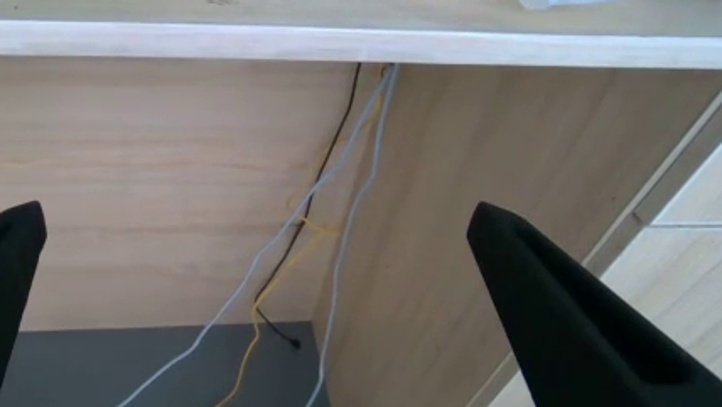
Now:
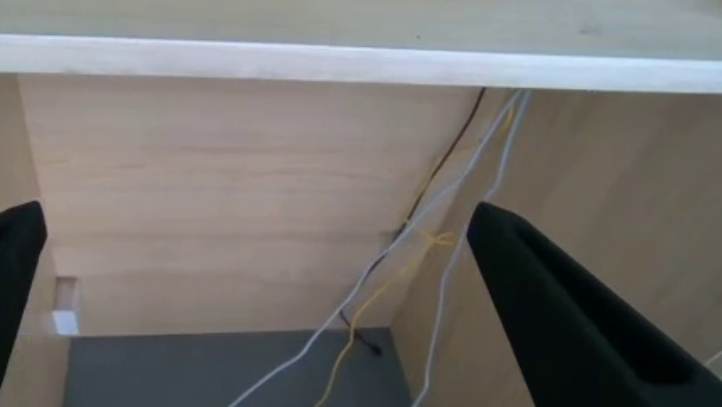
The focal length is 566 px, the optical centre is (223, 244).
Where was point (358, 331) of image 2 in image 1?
[275, 325]
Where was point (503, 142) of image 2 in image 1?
[379, 131]
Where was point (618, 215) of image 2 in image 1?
[458, 200]
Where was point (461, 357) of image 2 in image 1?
[357, 348]
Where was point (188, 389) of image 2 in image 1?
[100, 382]
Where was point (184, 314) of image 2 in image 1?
[98, 308]
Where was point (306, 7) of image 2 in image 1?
out of view
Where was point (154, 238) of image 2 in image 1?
[51, 231]
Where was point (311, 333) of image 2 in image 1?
[230, 327]
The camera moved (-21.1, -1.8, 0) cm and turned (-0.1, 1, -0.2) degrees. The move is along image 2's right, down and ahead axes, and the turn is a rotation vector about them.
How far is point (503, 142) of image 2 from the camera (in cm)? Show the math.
In image 1: (379, 131)
Lens distortion: small
Corrected for the turn = (379, 131) rotated by (0.1, -1, 0.2) degrees = (369, 131)
Disparity in x = 369 - 503 = -134 px
Pixels from centre = 369 - 223 = 146 px
Depth = (focal length * move right - pixels from centre * move ahead) / disparity = (566 * (-21.1) - 146 * 0) / (-134) = (-11942.6 - 0) / (-134) = -11942.6 / (-134) = 89.1 cm
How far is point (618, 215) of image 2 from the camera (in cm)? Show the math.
In image 1: (458, 200)
Lens distortion: small
Corrected for the turn = (458, 200) rotated by (0.1, -1, 0.2) degrees = (447, 200)
Disparity in x = 447 - 618 = -171 px
Pixels from centre = 447 - 223 = 224 px
Depth = (focal length * move right - pixels from centre * move ahead) / disparity = (566 * (-21.1) - 224 * 0) / (-171) = (-11942.6 - 0) / (-171) = -11942.6 / (-171) = 69.8 cm
